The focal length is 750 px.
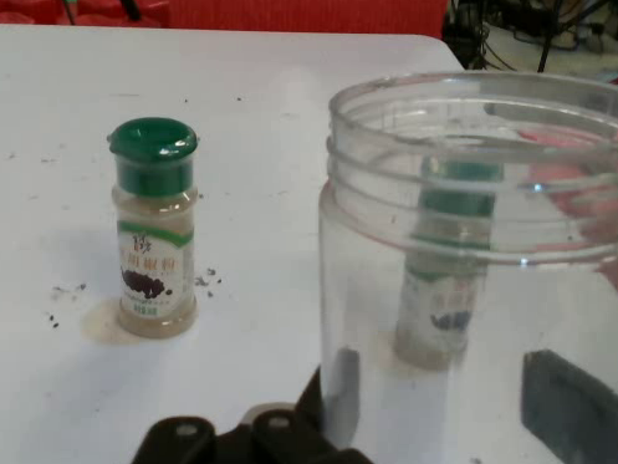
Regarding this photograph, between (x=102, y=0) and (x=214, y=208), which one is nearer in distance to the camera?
(x=214, y=208)

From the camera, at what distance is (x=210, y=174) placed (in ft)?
1.675

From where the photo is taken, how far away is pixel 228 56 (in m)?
0.697

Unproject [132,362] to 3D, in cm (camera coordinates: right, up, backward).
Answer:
(-8.3, -6.2, -35.2)

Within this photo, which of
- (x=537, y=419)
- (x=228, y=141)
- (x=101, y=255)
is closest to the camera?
(x=537, y=419)

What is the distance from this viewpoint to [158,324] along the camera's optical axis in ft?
1.190

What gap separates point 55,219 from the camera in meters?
0.452

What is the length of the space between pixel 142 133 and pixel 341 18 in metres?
0.535

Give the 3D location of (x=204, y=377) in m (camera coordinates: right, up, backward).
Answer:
(-0.048, -0.068, -0.346)

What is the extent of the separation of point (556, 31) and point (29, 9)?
2.003 m

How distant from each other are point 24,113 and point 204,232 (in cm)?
21.4

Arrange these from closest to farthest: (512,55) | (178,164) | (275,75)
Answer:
1. (178,164)
2. (275,75)
3. (512,55)

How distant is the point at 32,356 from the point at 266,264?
0.135 metres

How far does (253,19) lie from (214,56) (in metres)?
0.133

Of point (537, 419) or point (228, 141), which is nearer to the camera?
point (537, 419)

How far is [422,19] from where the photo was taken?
2.680 feet

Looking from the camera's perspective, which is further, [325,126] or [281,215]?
[325,126]

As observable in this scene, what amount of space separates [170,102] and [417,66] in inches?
9.29

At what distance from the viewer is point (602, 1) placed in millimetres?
2530

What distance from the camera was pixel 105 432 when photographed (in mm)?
316

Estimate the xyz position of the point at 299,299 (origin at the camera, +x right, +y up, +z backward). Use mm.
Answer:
(-5, -36, -400)

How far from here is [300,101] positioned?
622 mm

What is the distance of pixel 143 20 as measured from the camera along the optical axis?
92.7cm
